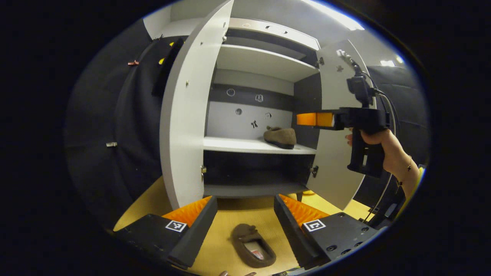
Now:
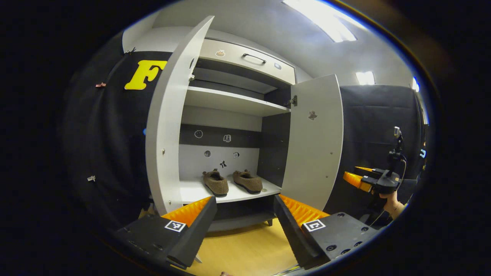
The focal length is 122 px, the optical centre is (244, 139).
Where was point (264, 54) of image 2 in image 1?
[286, 28]
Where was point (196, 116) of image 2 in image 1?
[229, 78]
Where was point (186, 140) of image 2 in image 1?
[217, 98]
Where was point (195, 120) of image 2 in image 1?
[228, 80]
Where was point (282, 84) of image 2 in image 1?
[308, 50]
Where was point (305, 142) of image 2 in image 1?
[336, 94]
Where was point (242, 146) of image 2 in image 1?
[274, 107]
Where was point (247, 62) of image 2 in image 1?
[272, 31]
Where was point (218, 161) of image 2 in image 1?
[249, 120]
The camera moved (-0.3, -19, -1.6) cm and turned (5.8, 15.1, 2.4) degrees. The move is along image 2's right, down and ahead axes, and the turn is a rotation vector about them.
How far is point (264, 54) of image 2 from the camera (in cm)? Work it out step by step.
Same point in image 1: (286, 28)
Lens distortion: too large to triangulate
Estimated depth ≈ 49.0 cm
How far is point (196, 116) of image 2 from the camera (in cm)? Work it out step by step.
Same point in image 1: (229, 78)
Lens distortion: too large to triangulate
Estimated depth ≈ 61.7 cm
